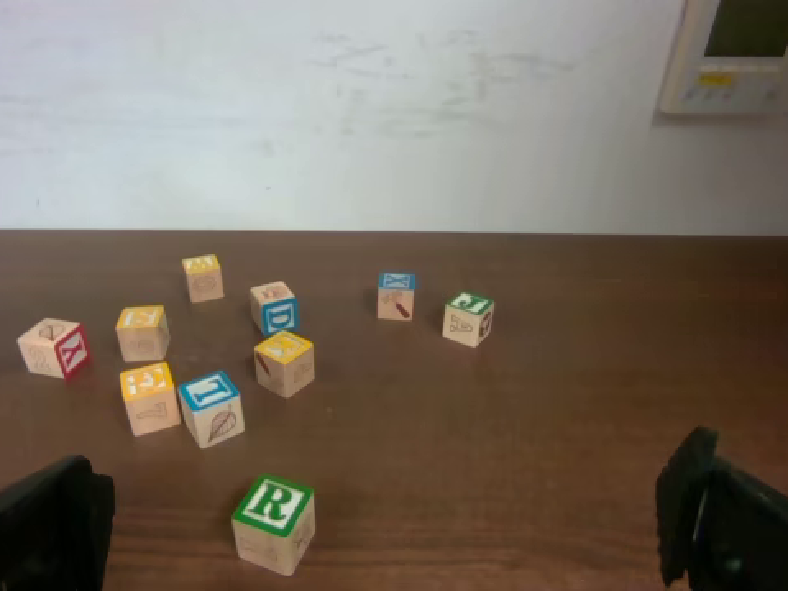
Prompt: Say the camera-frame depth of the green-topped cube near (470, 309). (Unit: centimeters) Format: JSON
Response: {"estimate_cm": 42.1}

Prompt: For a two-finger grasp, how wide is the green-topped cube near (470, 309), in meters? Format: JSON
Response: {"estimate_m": 0.038}

